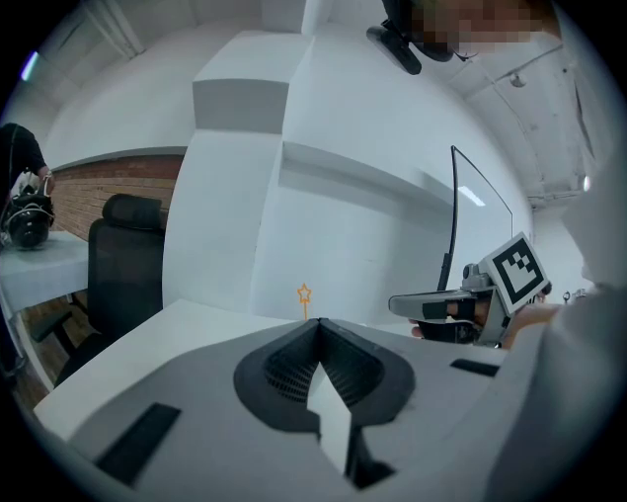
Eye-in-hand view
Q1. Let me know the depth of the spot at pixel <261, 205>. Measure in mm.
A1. about 503mm

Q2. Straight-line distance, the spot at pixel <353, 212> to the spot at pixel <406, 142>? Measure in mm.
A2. about 500mm

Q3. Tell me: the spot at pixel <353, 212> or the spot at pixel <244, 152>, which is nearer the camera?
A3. the spot at pixel <244, 152>

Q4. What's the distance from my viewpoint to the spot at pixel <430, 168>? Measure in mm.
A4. about 655mm

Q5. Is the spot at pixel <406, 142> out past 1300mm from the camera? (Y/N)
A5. N

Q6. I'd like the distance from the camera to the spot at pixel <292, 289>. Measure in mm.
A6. about 737mm

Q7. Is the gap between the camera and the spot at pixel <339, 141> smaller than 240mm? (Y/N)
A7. N

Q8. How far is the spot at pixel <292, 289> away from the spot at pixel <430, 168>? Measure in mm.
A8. about 1022mm

